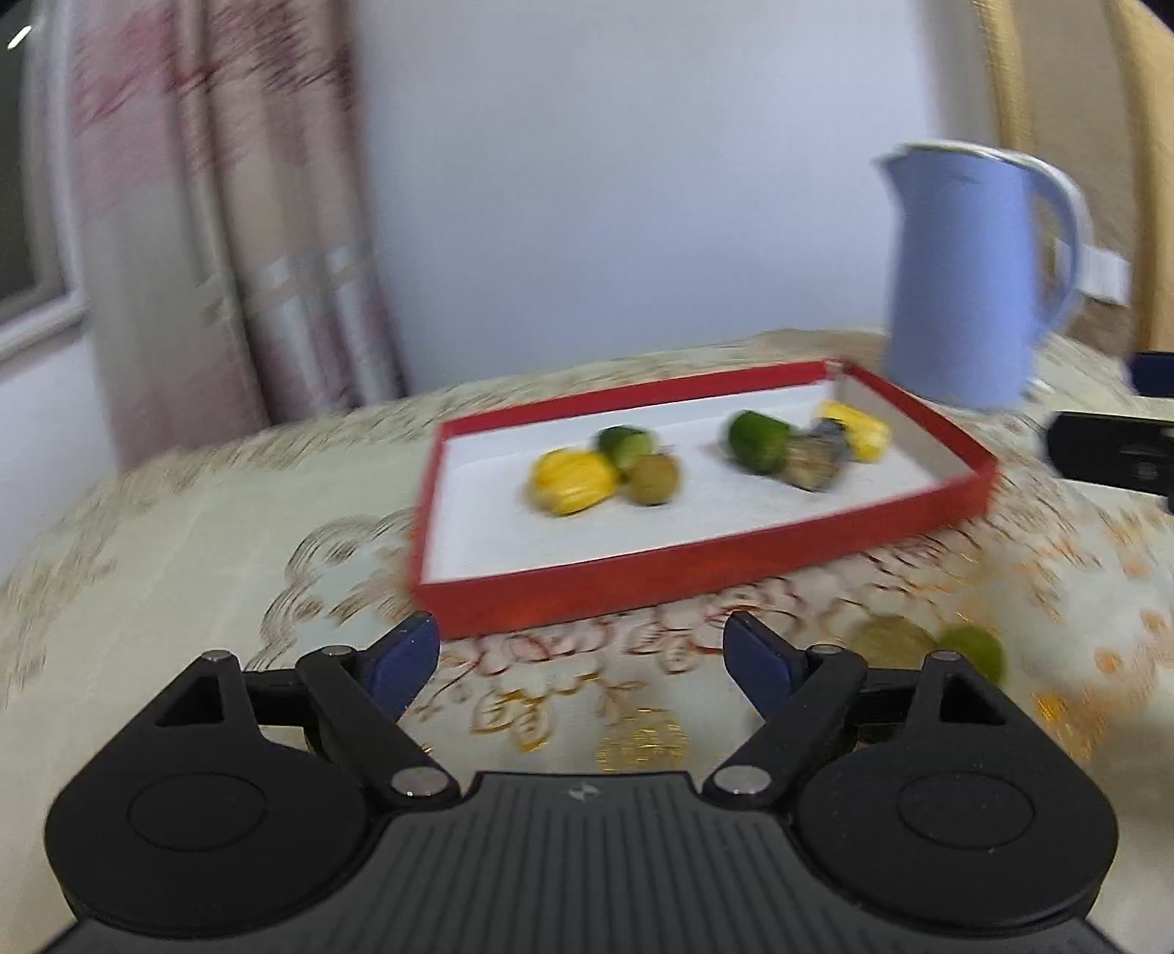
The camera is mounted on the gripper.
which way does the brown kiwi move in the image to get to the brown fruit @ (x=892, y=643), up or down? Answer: down
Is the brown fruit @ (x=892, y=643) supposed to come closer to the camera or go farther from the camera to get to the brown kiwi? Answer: farther
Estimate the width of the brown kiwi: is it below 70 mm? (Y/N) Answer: Y
